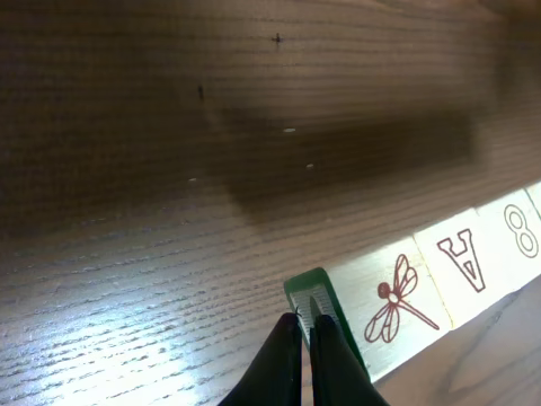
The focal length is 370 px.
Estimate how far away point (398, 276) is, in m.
0.10
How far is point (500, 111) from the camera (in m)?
0.23
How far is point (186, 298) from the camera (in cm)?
13.6
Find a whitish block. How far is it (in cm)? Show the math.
Position in the image: (453, 243)
Opposite edges: (445, 220), (483, 309)
Span in pixels = sqrt((483 - 445)^2 + (309 - 220)^2) = 97 px
True span ≈ 2.9 cm
Depth = focal length * true span / span in pixels = 370 * 2.9 / 97 = 11.1 cm
